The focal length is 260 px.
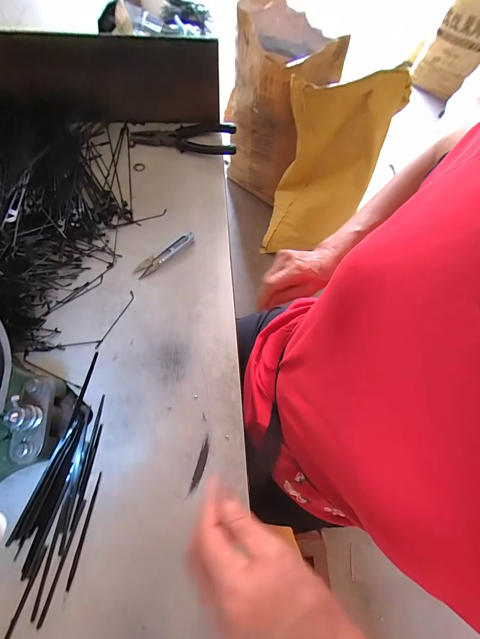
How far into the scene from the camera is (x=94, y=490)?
10.82 inches

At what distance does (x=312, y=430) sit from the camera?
24.4 cm

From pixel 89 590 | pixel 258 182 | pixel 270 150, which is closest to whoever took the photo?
pixel 89 590

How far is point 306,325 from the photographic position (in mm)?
276

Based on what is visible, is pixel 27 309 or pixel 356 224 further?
pixel 356 224

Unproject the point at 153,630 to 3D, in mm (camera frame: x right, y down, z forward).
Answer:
(-79, 285, 240)

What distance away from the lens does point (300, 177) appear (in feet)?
3.377

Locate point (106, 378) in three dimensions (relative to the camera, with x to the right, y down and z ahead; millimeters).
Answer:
(-160, 71, 315)

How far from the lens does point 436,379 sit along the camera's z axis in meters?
0.168

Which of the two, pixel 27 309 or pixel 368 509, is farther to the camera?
pixel 27 309

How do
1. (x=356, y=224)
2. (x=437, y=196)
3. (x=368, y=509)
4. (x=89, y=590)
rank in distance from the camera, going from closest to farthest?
1. (x=368, y=509)
2. (x=437, y=196)
3. (x=89, y=590)
4. (x=356, y=224)

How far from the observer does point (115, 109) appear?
457mm

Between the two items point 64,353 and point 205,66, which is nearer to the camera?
point 64,353

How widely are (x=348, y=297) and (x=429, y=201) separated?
106 millimetres

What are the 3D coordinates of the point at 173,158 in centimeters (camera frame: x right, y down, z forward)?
(-11.3, -27.1, 44.1)

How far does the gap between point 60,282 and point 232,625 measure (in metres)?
0.387

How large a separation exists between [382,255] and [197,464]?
280 millimetres

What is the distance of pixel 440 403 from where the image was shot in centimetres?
16.5

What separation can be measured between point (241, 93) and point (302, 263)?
86.6 cm

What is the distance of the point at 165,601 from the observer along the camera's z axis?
247 mm

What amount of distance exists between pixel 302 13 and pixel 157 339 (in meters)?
1.268

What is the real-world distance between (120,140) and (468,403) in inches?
22.55

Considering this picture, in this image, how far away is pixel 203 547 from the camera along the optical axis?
7.10 inches
